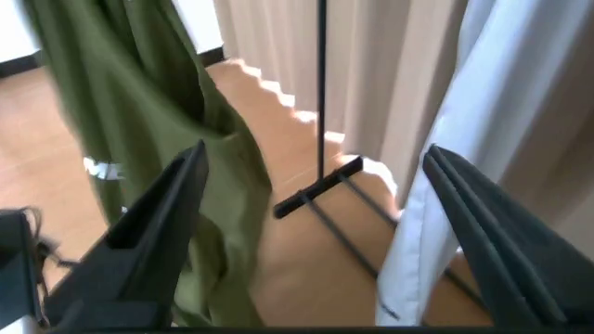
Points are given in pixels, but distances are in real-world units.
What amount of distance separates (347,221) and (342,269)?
14.8 cm

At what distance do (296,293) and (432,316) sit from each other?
32.8cm

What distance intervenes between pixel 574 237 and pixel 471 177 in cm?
69.9

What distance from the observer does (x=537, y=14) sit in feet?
0.939

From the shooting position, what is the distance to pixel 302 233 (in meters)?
0.885

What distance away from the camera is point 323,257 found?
2.721ft

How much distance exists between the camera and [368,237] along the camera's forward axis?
854 mm

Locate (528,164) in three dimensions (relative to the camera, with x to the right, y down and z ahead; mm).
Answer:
(459, -10, 592)

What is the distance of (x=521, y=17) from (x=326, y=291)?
2.231ft

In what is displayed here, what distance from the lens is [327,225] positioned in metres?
0.892

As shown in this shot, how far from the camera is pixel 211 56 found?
5.410 ft

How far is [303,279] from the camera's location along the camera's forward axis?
2.607 feet

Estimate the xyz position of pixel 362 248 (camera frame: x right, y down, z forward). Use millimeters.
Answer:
(183, 216, 833)

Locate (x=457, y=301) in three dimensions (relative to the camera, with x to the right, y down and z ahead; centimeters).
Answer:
(38.5, 31.6, 71.9)

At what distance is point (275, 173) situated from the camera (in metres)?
1.054

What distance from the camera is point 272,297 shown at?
2.540 ft
